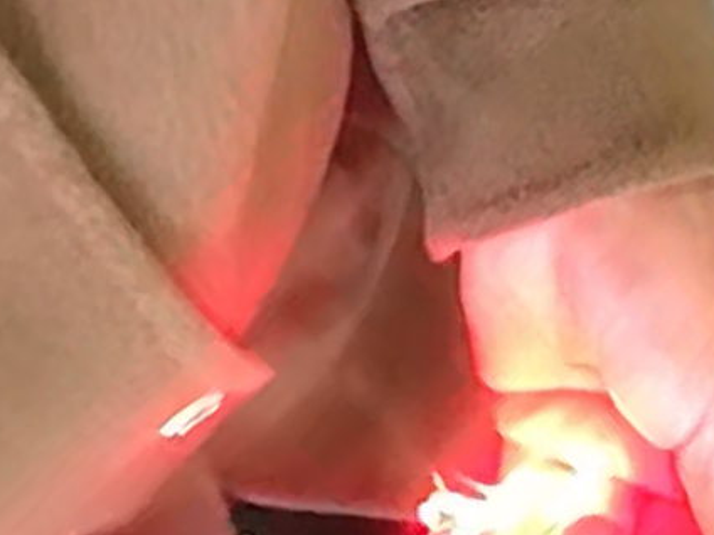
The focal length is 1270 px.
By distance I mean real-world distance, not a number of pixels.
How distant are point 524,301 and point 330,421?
0.136 meters

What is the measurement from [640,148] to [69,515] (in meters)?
0.130

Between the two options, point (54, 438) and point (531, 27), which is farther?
point (531, 27)

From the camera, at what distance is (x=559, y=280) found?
0.867ft

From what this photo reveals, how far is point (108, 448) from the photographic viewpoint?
23.8 centimetres

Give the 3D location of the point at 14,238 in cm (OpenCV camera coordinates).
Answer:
(-5.5, -0.5, 22.1)

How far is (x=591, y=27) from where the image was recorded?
254 millimetres

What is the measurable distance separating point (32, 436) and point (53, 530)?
0.105 feet

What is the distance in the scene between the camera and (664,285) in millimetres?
246

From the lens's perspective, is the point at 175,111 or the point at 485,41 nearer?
the point at 175,111

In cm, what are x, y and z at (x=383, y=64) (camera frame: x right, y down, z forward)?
(0.6, -4.5, 28.5)

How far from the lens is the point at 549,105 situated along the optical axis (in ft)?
0.839

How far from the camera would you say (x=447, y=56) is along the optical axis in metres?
0.270

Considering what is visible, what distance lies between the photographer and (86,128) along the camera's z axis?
0.218 m

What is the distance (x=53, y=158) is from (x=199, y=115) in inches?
0.93

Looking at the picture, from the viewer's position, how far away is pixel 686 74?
0.837 ft

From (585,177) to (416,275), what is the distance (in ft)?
0.528

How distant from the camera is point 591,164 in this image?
0.248m

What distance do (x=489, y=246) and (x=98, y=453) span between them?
0.089 m

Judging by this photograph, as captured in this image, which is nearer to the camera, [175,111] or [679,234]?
[175,111]

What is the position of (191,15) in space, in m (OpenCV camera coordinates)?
(-0.025, -0.040, 0.209)
